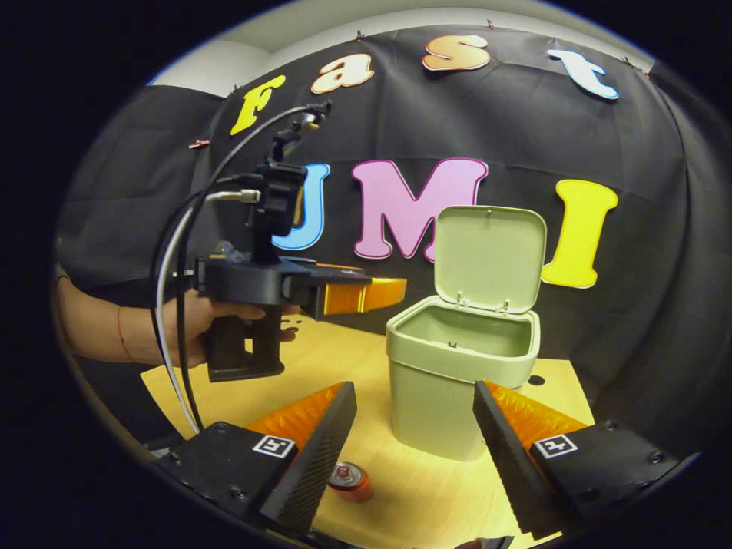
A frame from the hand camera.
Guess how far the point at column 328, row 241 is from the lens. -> 74.4 cm
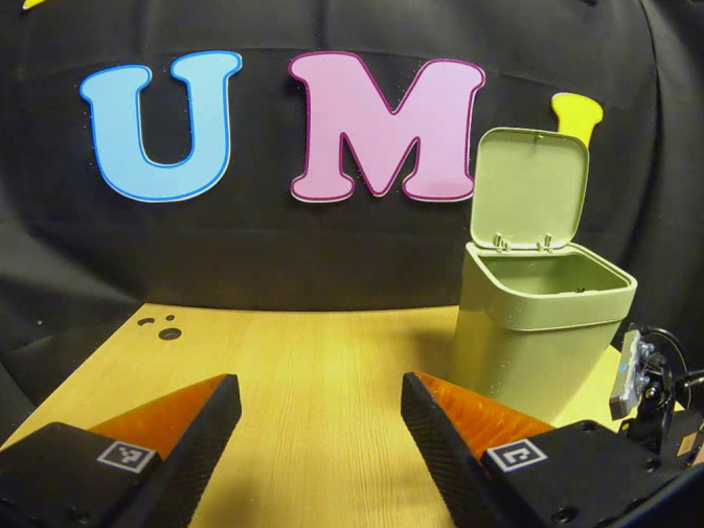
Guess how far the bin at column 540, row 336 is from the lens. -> 32.5 cm
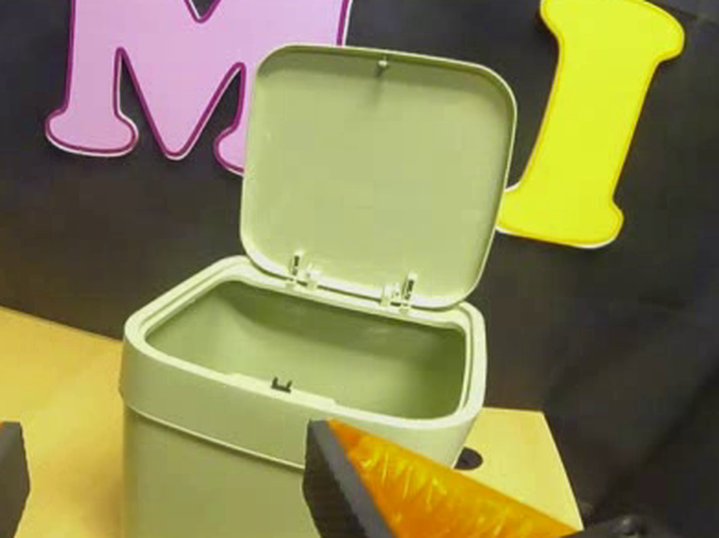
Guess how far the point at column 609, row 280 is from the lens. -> 66.0 cm
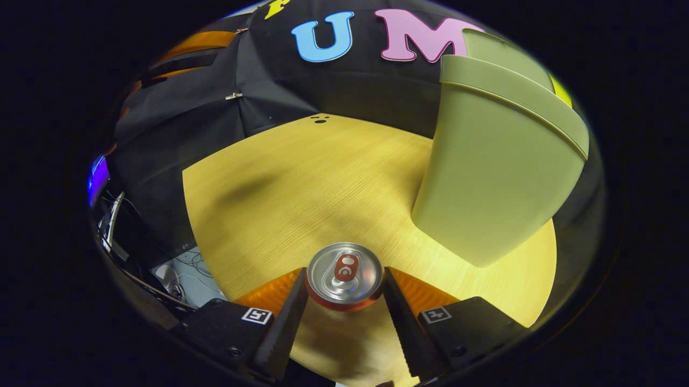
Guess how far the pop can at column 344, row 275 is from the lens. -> 11.4 cm
